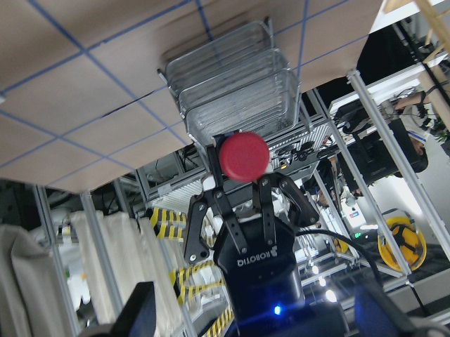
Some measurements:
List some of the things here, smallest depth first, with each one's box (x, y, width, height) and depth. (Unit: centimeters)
clear plastic tray: [179, 48, 109, 69], 72.0 cm
clear plastic tray: [165, 21, 109, 74], 77.1 cm
clear plastic tray: [185, 70, 115, 76], 82.8 cm
metal frame: [347, 70, 103, 190], 106.7 cm

